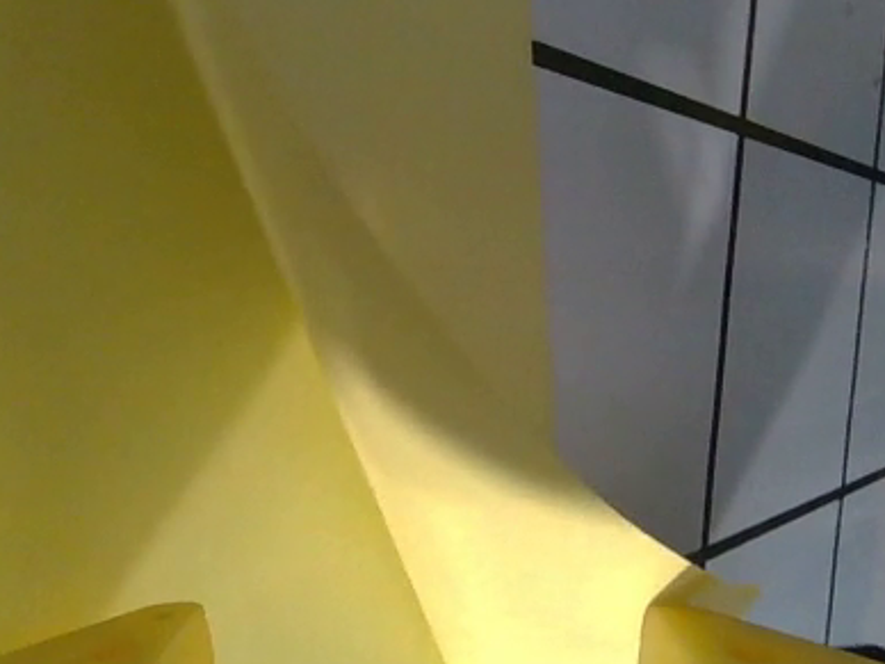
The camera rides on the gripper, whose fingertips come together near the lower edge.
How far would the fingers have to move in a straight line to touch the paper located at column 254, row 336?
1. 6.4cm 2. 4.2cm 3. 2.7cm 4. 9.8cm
2.
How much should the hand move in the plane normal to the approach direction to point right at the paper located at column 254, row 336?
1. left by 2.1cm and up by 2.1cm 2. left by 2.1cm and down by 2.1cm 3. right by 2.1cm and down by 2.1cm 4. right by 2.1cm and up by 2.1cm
1.
